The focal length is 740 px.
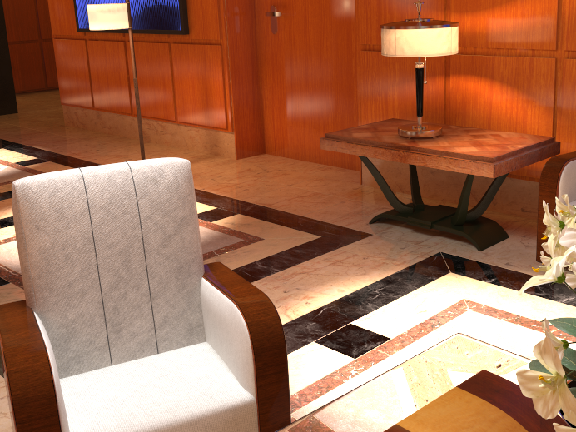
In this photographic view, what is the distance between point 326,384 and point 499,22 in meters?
2.71

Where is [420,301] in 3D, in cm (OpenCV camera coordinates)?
(64, 42, 357)

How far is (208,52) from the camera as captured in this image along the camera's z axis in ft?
21.9

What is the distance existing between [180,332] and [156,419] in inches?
16.2

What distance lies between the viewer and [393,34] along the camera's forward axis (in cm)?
410

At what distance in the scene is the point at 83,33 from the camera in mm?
8204

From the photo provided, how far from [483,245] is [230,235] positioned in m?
1.57

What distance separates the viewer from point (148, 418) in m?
2.06

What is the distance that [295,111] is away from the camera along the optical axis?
6.57 metres

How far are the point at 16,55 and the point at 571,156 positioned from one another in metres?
10.4

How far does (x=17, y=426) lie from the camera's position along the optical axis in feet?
6.17

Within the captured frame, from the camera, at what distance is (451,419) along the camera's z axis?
1732 mm

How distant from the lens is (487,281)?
12.3 ft

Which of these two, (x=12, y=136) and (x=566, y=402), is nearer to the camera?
(x=566, y=402)

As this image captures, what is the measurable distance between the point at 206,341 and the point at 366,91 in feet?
10.9

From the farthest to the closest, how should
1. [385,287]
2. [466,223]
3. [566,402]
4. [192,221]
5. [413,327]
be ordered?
1. [466,223]
2. [385,287]
3. [413,327]
4. [192,221]
5. [566,402]

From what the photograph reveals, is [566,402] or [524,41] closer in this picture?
[566,402]

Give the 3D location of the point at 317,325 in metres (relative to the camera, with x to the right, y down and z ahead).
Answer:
(0.14, 0.50, 3.39)

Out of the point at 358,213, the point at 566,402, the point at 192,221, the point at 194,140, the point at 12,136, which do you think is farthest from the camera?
the point at 12,136

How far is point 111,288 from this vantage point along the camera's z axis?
2322mm

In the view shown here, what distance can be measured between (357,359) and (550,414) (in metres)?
1.93

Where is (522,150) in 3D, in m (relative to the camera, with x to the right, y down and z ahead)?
(1.28, -0.36, 3.96)
